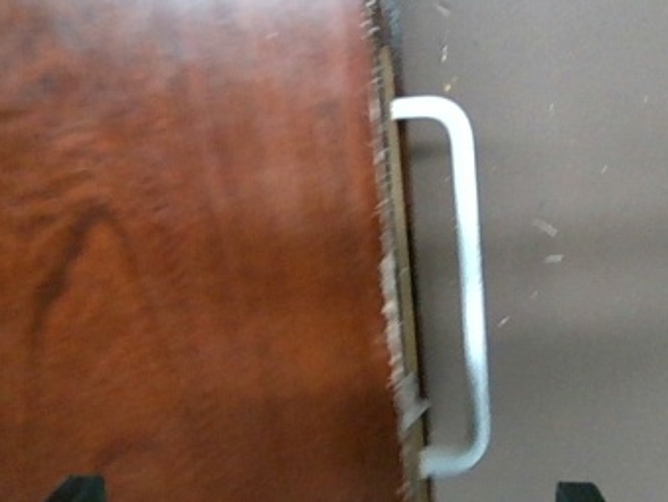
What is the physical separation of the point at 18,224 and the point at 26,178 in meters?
0.017

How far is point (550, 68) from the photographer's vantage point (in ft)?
1.460

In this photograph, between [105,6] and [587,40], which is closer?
[105,6]

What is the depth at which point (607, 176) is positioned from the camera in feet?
1.502

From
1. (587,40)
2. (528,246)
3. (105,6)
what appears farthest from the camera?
(528,246)

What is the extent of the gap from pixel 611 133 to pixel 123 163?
0.306 metres

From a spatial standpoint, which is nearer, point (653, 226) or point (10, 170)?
point (10, 170)

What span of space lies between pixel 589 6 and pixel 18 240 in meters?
0.334

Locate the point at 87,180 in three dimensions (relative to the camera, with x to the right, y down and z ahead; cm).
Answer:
(-8.5, -2.4, 26.5)

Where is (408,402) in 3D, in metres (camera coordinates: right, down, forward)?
(0.028, 0.056, 0.286)

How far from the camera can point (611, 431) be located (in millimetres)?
500

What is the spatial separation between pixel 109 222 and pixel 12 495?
0.119 meters

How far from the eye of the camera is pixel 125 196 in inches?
10.46

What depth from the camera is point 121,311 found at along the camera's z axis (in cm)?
27.6

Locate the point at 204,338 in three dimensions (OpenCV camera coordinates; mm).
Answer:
(-47, 32, 277)

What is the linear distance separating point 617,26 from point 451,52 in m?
0.096

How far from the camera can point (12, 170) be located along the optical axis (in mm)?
266

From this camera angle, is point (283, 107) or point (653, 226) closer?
point (283, 107)

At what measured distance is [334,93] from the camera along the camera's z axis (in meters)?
0.252

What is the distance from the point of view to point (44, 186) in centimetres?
26.7

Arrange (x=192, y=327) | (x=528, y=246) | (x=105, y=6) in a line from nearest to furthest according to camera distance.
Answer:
(x=105, y=6) → (x=192, y=327) → (x=528, y=246)

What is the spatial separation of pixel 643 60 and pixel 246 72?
0.285 metres

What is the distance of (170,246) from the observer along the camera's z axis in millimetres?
269
